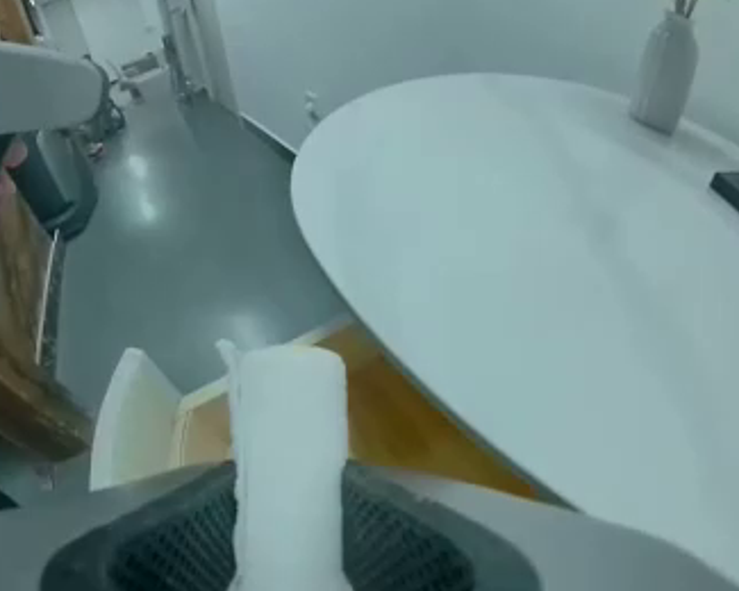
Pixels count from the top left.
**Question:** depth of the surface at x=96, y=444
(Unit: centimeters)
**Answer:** 15.3cm or so.

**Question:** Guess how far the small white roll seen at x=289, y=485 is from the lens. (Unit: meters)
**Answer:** It's about 0.091m away.

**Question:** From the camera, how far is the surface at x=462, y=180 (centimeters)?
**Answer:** The surface at x=462, y=180 sits about 22.7cm away.

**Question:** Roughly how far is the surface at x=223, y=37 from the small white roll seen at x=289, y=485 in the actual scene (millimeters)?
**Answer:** Best guess: 2651mm.

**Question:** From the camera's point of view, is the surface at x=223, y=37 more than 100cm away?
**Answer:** Yes

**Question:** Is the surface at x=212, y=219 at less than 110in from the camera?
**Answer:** Yes

